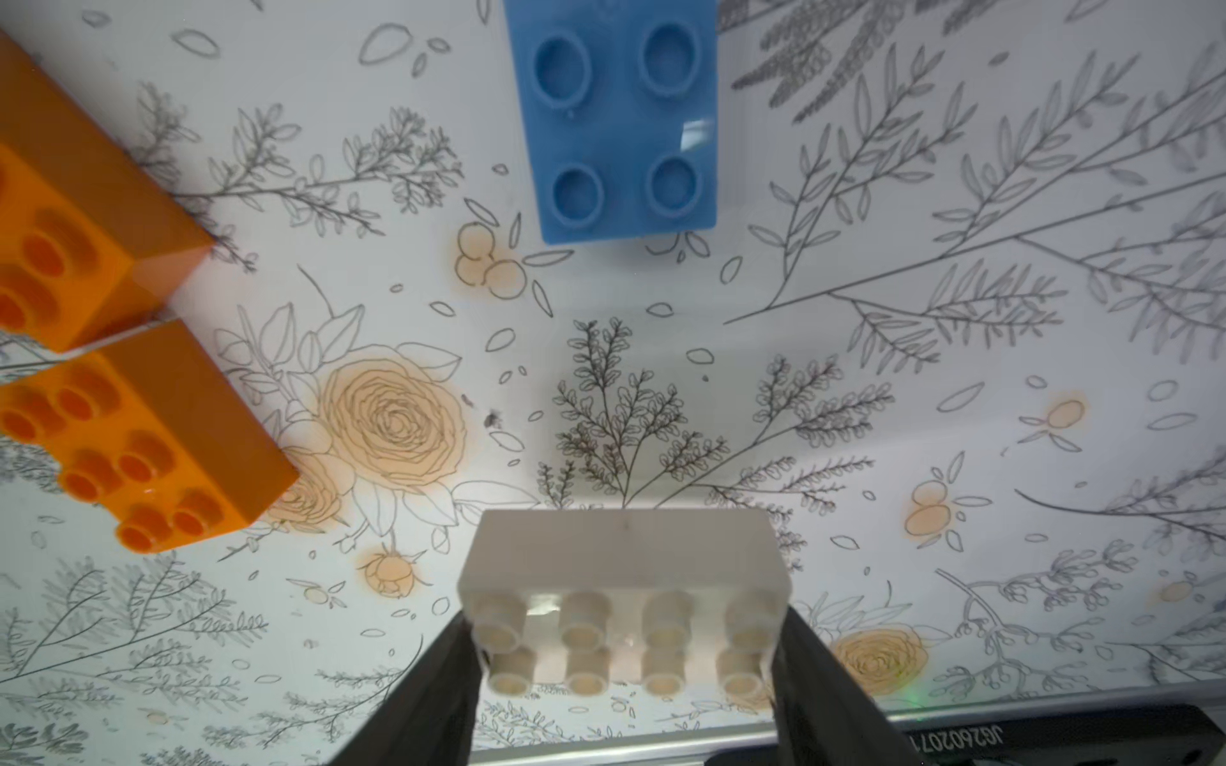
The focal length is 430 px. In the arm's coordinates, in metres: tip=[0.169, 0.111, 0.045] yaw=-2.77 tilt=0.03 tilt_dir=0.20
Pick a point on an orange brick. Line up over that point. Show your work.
Orange brick: at (159, 445)
Spot straight below the gripper: (625, 510)
Error right in the picture ≈ -0.106 m
Error up in the picture ≈ 0.034 m
Picture right, in the arm's axes = (cos(yaw), sin(yaw)) = (cos(-2.77), sin(-2.77)) = (-0.932, -0.363)
Picture up, in the arm's axes = (-sin(yaw), cos(yaw)) = (0.363, -0.932)
Move = error right · picture right + error up · picture up = -0.106 · (-0.932, -0.363) + 0.034 · (0.363, -0.932) = (0.111, 0.007) m
New position = tip + move = (0.169, 0.111) + (0.111, 0.007) = (0.280, 0.118) m
Distance to move = √(0.111² + 0.007²) = 0.111 m
Lined up before the move (within 0.02 m)? 0.111 ≥ 0.02, so no
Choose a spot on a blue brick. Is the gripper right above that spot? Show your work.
Blue brick: at (615, 62)
Spot straight below the gripper: (625, 510)
Error right in the picture ≈ -0.002 m
Error up in the picture ≈ 0.100 m
Picture right, in the arm's axes = (cos(yaw), sin(yaw)) = (cos(-2.77), sin(-2.77)) = (-0.932, -0.363)
Picture up, in the arm's axes = (-sin(yaw), cos(yaw)) = (0.363, -0.932)
Move = error right · picture right + error up · picture up = -0.002 · (-0.932, -0.363) + 0.100 · (0.363, -0.932) = (0.038, -0.092) m
New position = tip + move = (0.169, 0.111) + (0.038, -0.092) = (0.207, 0.019) m
Distance to move = √(0.038² + (-0.092)²) = 0.100 m
Lined up (within 0.02 m)? 0.100 ≥ 0.02, so no
